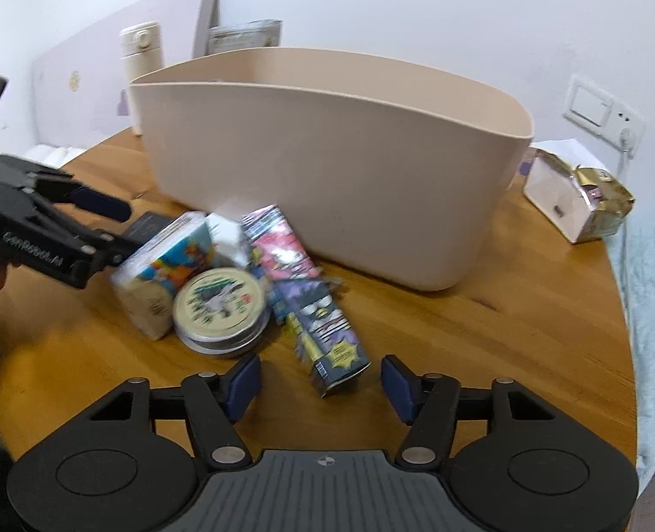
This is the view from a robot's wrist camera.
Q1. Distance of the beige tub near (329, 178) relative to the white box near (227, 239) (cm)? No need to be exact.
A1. 9cm

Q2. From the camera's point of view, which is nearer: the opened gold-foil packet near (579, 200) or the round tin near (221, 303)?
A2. the round tin

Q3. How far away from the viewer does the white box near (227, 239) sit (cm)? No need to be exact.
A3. 22cm

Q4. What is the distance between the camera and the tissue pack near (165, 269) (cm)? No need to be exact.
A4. 16cm

